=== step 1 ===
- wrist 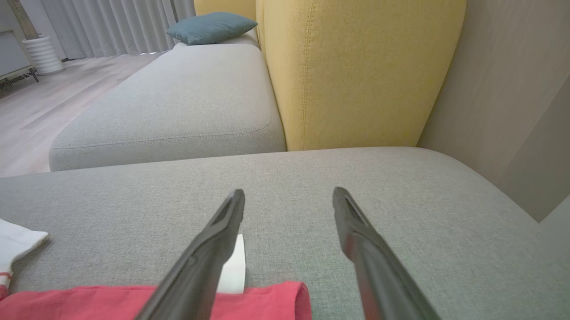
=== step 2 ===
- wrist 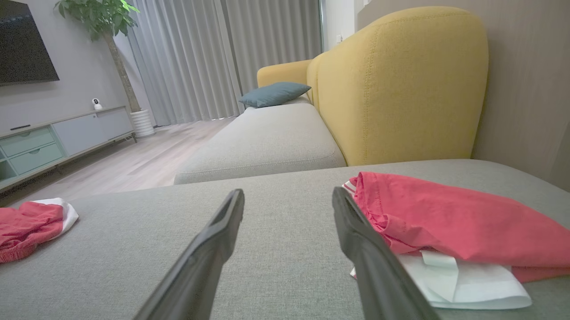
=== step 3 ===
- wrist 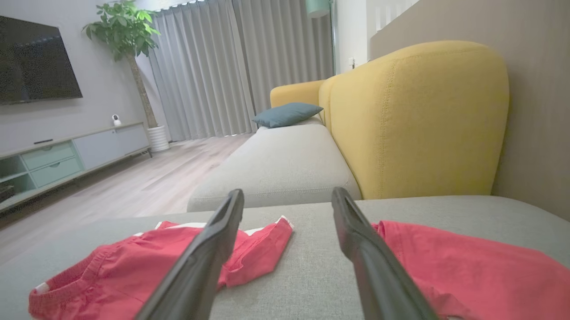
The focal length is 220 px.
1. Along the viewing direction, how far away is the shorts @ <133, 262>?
11.1 inches.
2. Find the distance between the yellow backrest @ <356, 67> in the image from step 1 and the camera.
14.8 inches.
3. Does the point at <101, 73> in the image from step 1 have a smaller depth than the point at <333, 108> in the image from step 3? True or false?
False.
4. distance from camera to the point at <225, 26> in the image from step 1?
53.0 inches.
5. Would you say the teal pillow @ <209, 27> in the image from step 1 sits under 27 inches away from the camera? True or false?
False.
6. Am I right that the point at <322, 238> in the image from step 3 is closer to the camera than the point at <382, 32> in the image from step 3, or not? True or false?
True.
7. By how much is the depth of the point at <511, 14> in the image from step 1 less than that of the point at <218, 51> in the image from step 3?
124.3 inches.
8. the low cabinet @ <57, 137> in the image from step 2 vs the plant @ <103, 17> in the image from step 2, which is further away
The plant.
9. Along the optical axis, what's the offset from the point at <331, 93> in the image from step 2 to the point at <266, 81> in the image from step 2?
72.5 inches.
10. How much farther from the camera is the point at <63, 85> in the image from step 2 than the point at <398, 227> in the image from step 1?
81.8 inches.
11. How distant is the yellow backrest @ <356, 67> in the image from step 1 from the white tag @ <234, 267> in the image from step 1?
14.4 inches.
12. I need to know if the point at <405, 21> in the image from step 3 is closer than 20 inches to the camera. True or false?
False.
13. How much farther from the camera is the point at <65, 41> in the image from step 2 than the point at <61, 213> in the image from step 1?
81.9 inches.
